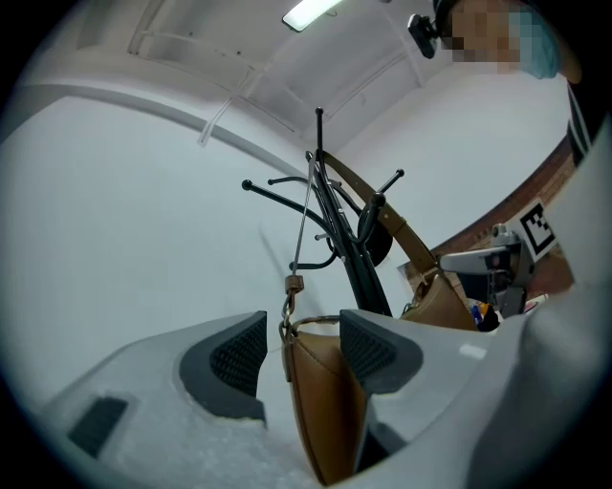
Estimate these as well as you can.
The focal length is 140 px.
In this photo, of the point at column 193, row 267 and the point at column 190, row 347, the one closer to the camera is the point at column 190, row 347.
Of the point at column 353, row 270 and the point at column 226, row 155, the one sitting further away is the point at column 226, row 155.
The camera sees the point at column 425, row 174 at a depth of 39.9 inches.
